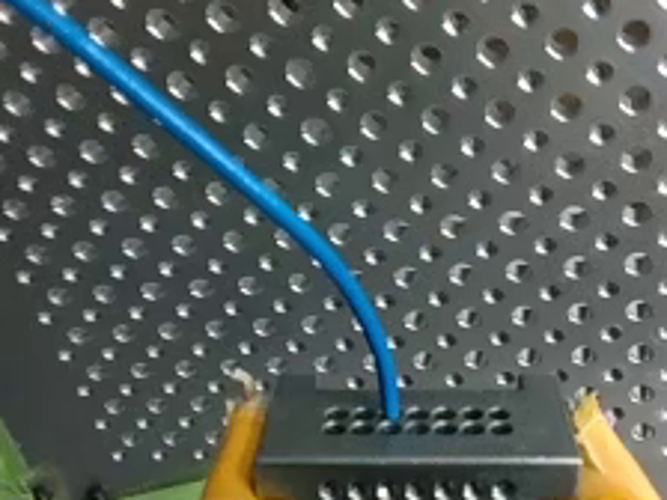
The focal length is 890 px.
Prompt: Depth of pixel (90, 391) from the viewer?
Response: ~0.392 m

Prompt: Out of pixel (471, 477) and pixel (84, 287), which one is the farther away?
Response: pixel (84, 287)

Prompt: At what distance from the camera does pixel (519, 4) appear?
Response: ~0.259 m

